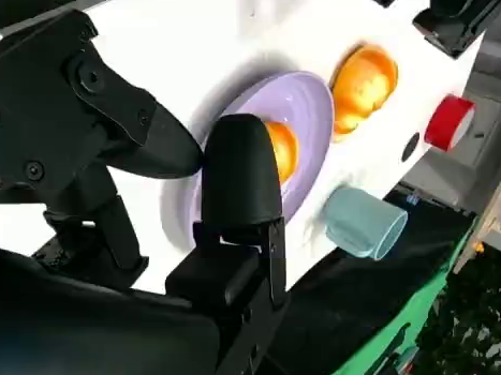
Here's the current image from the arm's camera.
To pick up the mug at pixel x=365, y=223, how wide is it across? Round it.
11 cm
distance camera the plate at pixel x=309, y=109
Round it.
40 cm
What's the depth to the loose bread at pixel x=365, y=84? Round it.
41 cm
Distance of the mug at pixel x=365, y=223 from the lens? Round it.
55 cm
